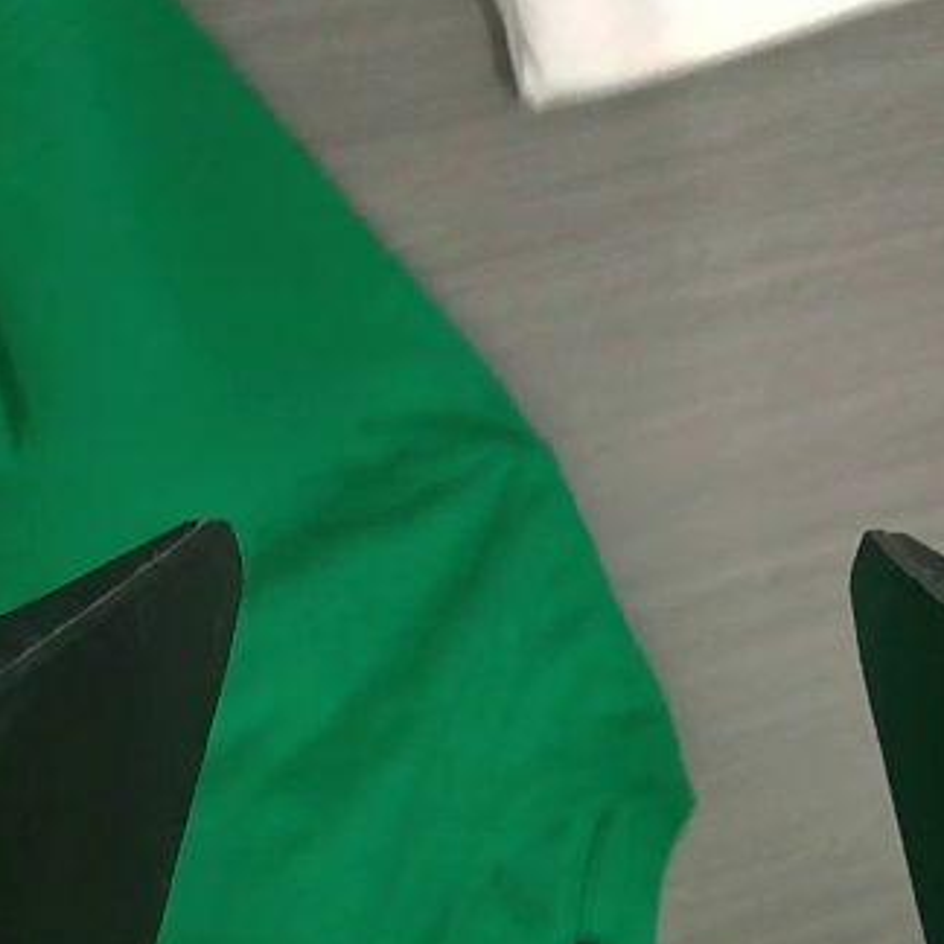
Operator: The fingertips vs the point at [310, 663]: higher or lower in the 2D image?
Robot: higher
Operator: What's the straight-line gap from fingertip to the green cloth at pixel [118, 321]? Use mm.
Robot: 191
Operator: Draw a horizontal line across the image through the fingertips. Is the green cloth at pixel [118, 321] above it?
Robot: yes
